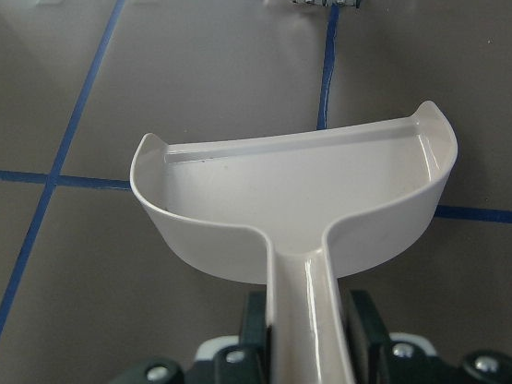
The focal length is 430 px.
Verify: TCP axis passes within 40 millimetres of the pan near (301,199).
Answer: yes
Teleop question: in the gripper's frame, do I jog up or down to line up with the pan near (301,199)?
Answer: up
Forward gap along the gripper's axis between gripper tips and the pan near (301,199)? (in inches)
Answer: 4.4
